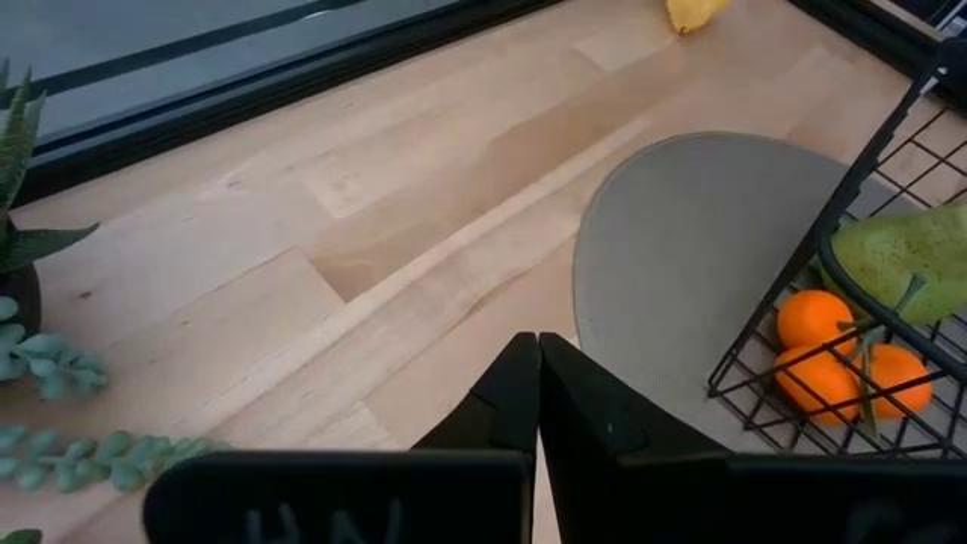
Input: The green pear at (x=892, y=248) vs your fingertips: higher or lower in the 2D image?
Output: The green pear at (x=892, y=248) is higher in the 2D image.
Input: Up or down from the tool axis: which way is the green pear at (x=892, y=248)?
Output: It's down in the gripper's frame.
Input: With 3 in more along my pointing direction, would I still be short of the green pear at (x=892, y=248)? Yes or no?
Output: Yes
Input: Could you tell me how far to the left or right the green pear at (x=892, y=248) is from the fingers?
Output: That's 227 mm right.
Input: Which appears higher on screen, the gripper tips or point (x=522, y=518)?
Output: The gripper tips are higher in the picture.
